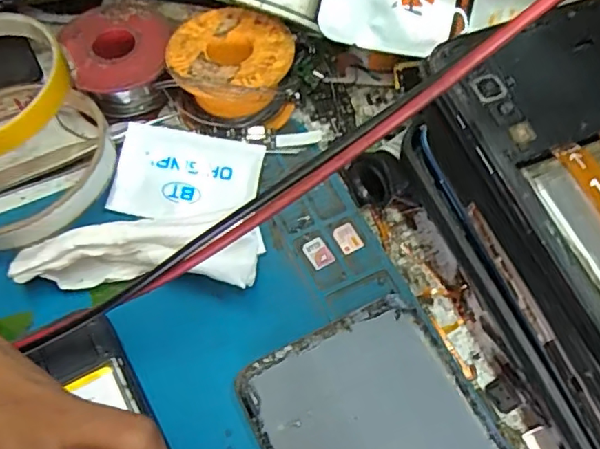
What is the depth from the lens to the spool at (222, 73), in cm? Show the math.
Edges: (165, 59), (295, 59)
True size parallel to the image plane ≈ 5.7 cm
Size in the image = 295 - 165 = 130 px
Focal length ≈ 550 px
Distance from the camera = focal length * true size / size in the image = 550 * 5.7 / 130 = 24.1 cm
